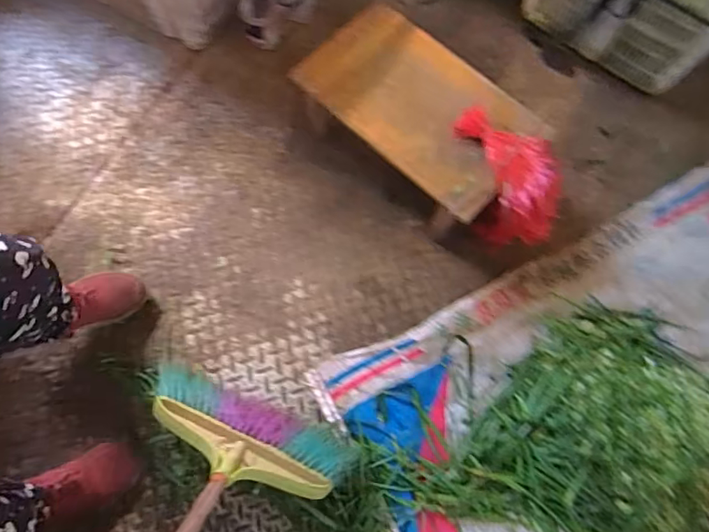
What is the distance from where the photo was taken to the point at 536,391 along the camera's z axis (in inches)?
36.86

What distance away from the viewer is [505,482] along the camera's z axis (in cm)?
89.1

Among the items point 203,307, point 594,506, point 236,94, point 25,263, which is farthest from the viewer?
point 236,94

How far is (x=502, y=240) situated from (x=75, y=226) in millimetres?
909

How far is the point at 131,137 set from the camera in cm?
111.5

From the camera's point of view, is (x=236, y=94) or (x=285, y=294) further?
(x=236, y=94)

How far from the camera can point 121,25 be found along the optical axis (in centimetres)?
120.0

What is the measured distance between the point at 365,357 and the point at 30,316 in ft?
1.925

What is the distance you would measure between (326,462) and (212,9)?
3.195ft

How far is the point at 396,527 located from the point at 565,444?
337mm

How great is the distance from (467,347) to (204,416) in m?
0.513

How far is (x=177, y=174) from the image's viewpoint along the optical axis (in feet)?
3.588

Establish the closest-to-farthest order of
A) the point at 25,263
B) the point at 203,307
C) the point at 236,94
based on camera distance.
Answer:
the point at 25,263
the point at 203,307
the point at 236,94

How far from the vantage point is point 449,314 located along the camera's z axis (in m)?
0.995

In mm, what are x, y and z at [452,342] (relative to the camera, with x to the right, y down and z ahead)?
(196, 152, 989)

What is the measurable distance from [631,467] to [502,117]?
66.6cm

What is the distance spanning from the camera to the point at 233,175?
1.094 m

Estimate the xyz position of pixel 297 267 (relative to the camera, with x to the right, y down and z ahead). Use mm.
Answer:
(-120, 3, 1042)

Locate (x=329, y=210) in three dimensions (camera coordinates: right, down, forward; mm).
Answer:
(-54, -123, 1087)

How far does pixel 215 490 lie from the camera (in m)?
0.698

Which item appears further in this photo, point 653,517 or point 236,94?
point 236,94

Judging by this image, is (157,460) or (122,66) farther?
(122,66)

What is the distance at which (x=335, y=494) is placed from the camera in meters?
0.871
